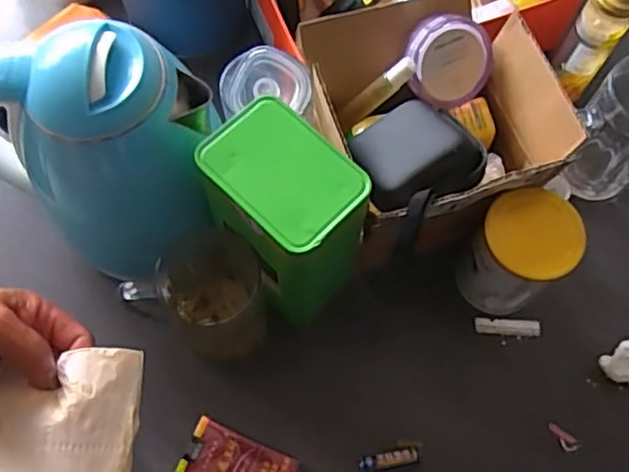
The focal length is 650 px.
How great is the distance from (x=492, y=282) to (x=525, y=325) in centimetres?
7.9

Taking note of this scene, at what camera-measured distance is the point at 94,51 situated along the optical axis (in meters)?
0.41

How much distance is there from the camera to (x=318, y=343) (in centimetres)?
56.0

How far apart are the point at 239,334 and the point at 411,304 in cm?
15.8

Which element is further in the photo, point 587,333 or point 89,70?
point 587,333

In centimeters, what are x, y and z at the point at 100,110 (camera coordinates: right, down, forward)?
(-13.4, -7.8, 40.7)

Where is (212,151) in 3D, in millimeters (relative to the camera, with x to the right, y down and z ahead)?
(-68, -55, 429)

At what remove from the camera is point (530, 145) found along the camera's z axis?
1.775ft

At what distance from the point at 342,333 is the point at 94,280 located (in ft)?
0.73

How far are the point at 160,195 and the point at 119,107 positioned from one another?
0.09 m

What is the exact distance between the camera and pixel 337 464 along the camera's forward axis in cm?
53.1

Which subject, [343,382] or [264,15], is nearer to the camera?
[343,382]

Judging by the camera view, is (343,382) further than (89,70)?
Yes

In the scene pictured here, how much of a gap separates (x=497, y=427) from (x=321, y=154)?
11.44 inches

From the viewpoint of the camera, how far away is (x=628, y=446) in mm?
538

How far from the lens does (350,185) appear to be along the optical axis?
0.42m

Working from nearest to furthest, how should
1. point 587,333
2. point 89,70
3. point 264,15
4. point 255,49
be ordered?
point 89,70, point 255,49, point 587,333, point 264,15

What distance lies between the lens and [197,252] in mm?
502

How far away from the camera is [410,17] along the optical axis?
1.794ft

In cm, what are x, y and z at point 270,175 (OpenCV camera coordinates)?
(-2.9, -4.0, 42.4)

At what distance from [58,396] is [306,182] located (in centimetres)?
20.7

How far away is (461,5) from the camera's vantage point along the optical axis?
557 millimetres

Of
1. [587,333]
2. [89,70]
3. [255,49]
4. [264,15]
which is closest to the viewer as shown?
[89,70]
